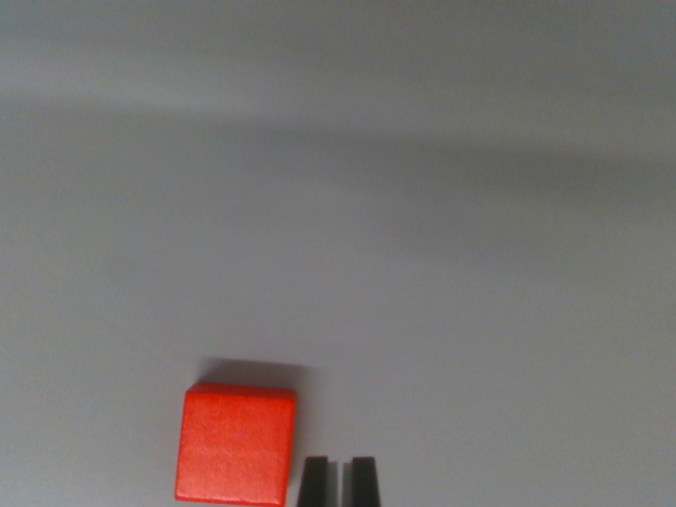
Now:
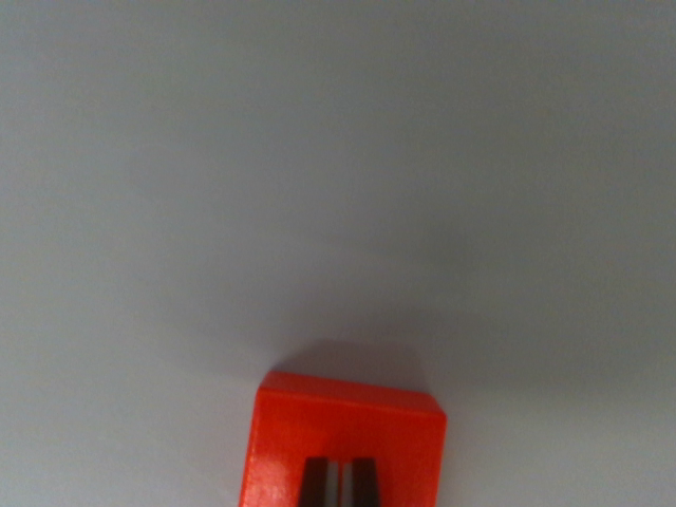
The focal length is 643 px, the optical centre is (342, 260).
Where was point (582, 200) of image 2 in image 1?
[377, 272]
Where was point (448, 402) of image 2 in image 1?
[305, 396]
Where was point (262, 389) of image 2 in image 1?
[188, 393]
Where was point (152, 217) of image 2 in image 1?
[122, 294]
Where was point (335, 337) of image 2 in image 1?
[235, 360]
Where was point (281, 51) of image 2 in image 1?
[195, 193]
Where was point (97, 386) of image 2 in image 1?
[92, 397]
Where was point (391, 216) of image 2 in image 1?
[265, 286]
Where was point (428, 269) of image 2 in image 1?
[289, 317]
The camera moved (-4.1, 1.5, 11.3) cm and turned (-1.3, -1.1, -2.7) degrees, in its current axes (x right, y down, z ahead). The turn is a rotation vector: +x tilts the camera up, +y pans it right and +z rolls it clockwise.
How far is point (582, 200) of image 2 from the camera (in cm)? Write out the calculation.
Same point in image 1: (377, 272)
Lens distortion: small
With the camera's turn undone = (377, 272) rotated by (1.3, 1.1, 2.7) degrees = (389, 259)
Disparity in x = 389 - 582 = -193 px
Pixels from centre = 389 - 342 = 47 px
Depth = (focal length × move right - pixels from centre × move ahead) / disparity = (643 × (-4.1) - 47 × 11.3) / (-193) = (-2636.3 - 531.1) / (-193) = -3167.4 / (-193) = 16.4 cm
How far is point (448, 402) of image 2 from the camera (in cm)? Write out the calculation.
Same point in image 1: (305, 396)
Lens distortion: small
With the camera's turn undone = (305, 396) rotated by (1.3, 1.1, 2.7) degrees = (312, 379)
Disparity in x = 312 - 448 = -136 px
Pixels from centre = 312 - 342 = -30 px
Depth = (focal length × move right - pixels from centre × move ahead) / disparity = (643 × (-4.1) - (-30) × 11.3) / (-136) = (-2636.3 - (-339)) / (-136) = -2297.3 / (-136) = 16.9 cm
